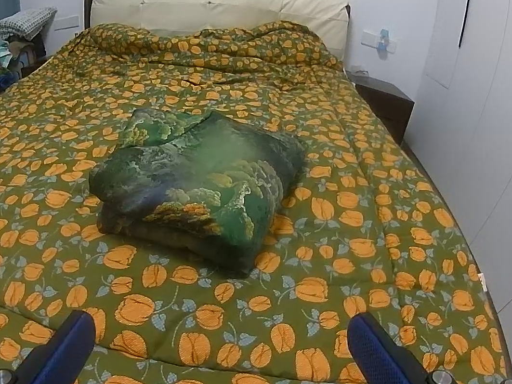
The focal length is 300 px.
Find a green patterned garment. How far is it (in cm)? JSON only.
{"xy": [203, 183], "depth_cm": 37.5}
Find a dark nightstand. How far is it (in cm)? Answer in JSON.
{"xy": [390, 105], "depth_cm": 140.2}
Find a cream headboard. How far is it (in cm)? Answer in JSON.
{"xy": [166, 5], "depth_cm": 136.0}
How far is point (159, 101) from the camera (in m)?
0.88
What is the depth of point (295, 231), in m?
0.47
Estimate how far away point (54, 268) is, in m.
0.38
